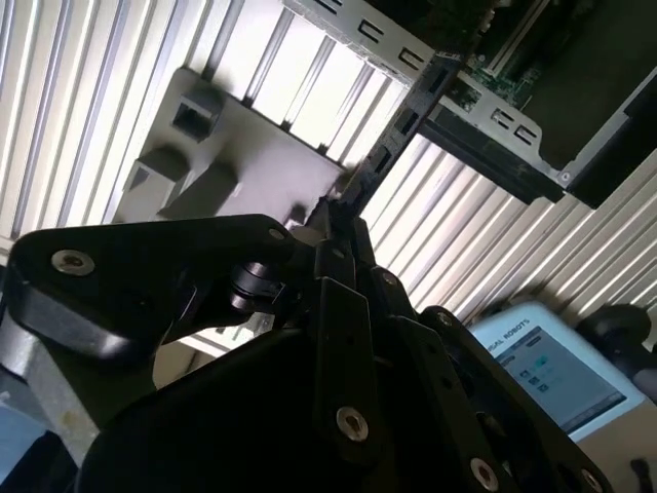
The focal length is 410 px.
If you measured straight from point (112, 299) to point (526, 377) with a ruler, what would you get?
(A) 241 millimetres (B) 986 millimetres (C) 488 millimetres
(C) 488 millimetres
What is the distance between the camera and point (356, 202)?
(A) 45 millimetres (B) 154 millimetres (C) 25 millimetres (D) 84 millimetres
(B) 154 millimetres
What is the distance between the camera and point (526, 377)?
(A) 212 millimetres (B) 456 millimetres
(B) 456 millimetres
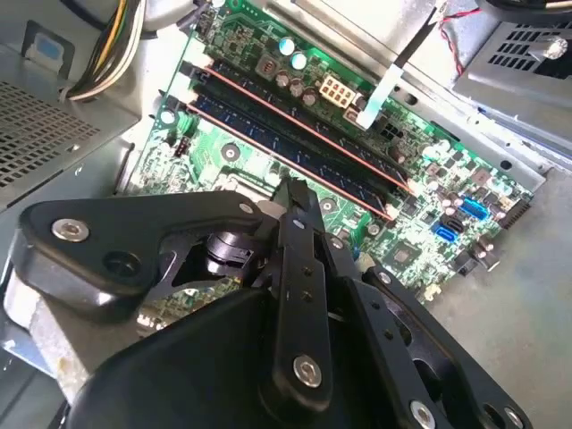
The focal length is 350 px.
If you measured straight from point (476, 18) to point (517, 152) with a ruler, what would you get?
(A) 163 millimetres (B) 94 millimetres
(B) 94 millimetres
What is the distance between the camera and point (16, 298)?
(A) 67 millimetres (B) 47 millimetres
(A) 67 millimetres
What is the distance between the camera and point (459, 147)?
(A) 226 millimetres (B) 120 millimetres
(A) 226 millimetres
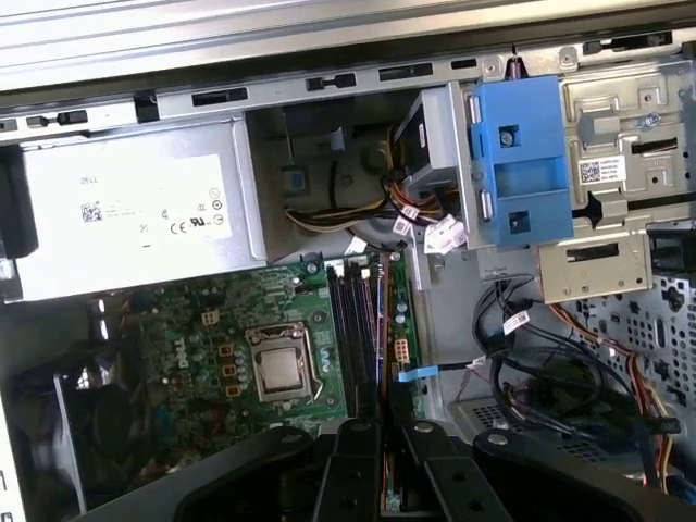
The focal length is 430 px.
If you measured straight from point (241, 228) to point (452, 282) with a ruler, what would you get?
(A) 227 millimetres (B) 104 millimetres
(A) 227 millimetres
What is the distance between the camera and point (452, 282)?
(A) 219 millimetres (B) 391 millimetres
(B) 391 millimetres
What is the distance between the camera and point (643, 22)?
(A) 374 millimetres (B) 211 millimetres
(B) 211 millimetres
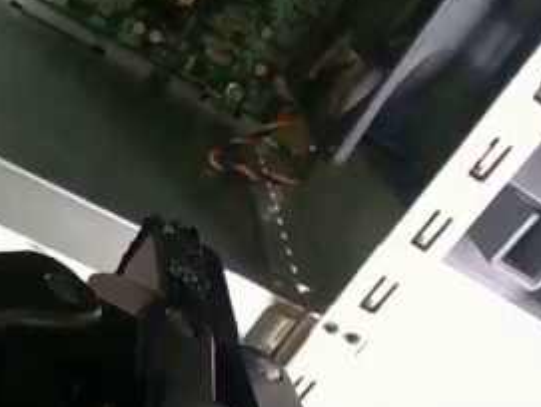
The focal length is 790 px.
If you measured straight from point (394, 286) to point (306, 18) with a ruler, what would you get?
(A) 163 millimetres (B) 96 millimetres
(A) 163 millimetres
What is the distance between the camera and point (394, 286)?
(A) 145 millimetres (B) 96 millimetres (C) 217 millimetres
(C) 217 millimetres
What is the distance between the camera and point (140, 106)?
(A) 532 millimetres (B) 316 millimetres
(B) 316 millimetres
